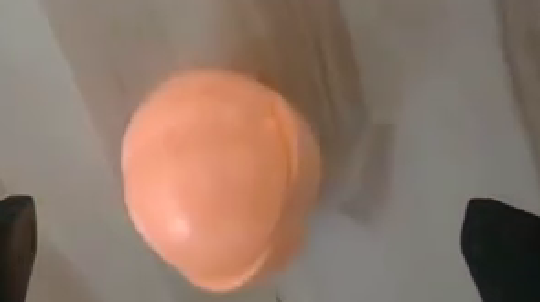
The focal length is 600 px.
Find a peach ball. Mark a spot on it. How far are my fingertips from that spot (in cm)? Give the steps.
Where the fingertips would meet: pixel (254, 222), depth: about 11.0 cm
Peach ball: pixel (218, 172), depth: about 14.7 cm
Forward = object depth - fingertip depth = 14.7 - 11.0 = 3.7 cm
Right of the fingertips: about -0.5 cm
Down from the fingertips: about -0.6 cm
Total distance = sqrt(forward^2 + right^2 + down^2) = sqrt(3.7^2 + (-0.5)^2 + (-0.6)^2) = 3.8 cm
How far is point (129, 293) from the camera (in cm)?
20.5
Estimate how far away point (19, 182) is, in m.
0.19
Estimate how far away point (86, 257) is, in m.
0.20
